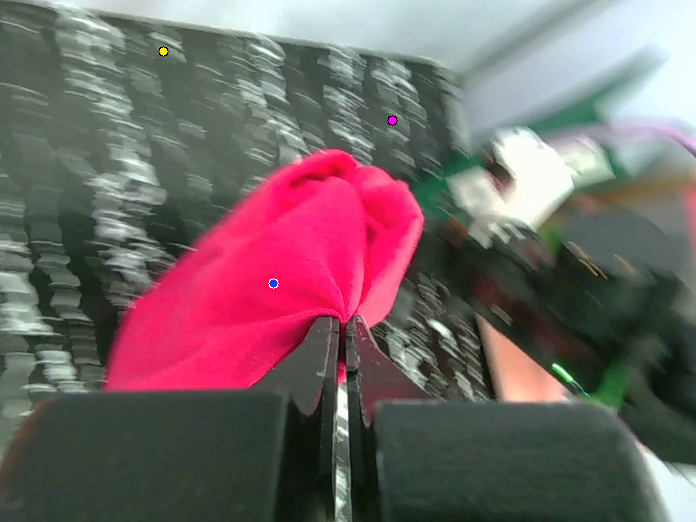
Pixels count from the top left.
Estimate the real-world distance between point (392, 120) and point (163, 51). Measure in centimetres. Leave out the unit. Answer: 35.2
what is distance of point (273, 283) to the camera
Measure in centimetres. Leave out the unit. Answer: 15.6
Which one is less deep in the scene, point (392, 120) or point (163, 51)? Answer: point (163, 51)
